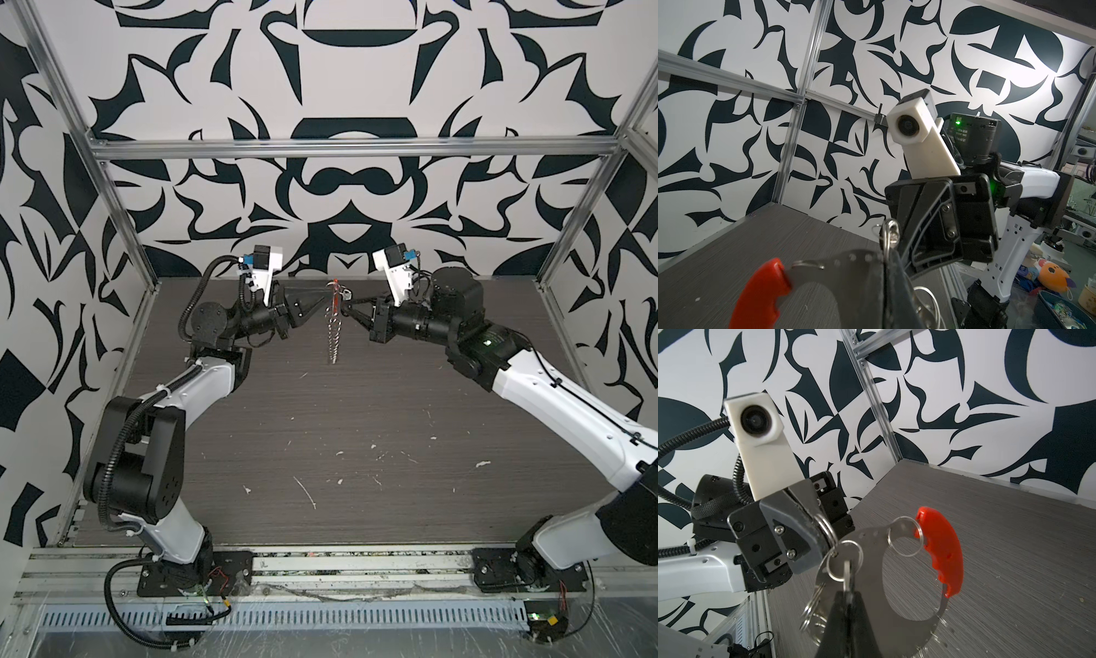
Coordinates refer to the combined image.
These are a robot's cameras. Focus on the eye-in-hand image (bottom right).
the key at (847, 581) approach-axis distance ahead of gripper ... 0.6 cm
